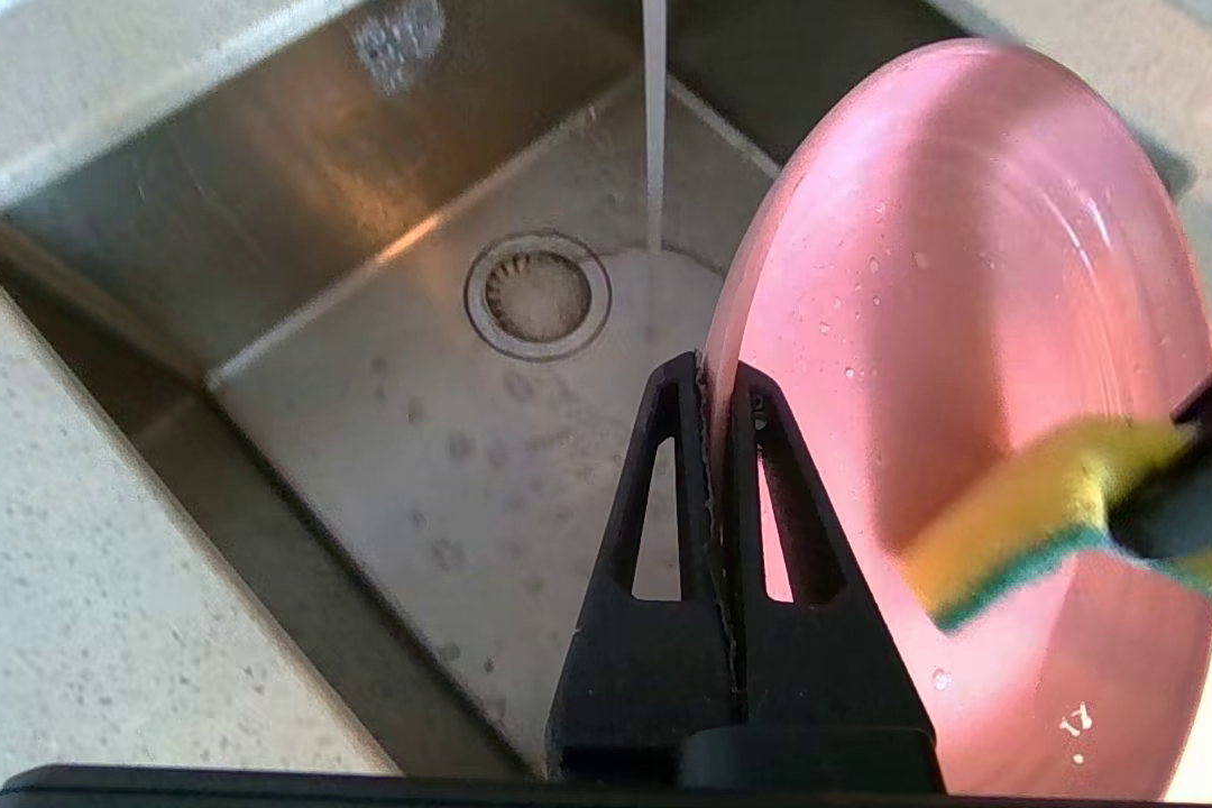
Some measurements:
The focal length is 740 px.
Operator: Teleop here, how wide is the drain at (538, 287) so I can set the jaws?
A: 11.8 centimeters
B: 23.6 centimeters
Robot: A: 11.8 centimeters
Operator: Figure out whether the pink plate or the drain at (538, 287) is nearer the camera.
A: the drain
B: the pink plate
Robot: B: the pink plate
